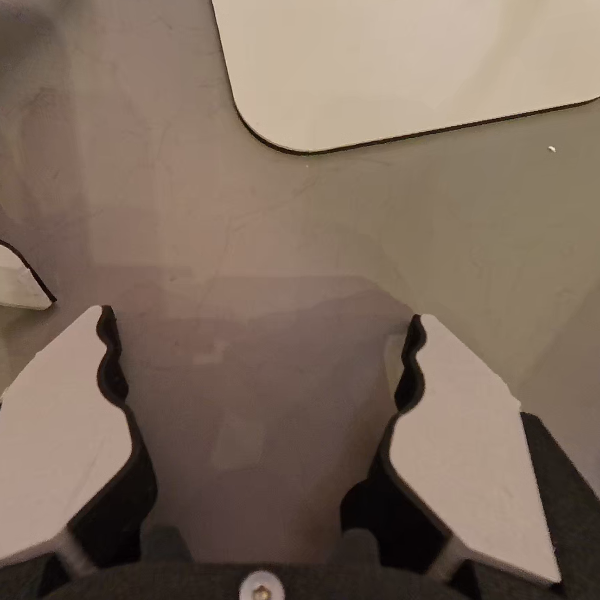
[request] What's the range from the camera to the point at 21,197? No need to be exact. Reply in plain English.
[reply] Estimated at 0.14 metres.
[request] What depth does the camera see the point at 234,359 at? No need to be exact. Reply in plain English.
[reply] About 0.13 metres from the camera.
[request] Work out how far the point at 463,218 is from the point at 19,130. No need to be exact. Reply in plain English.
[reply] Approximately 0.18 metres.
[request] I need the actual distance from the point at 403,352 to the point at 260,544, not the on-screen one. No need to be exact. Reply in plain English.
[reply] It's about 0.08 metres.
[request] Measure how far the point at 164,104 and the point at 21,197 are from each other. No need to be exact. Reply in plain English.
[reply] It comes to 0.07 metres.
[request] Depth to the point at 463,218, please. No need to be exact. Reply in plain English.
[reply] Its depth is about 0.16 metres.
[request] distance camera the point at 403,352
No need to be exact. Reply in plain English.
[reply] Looks like 0.13 metres.
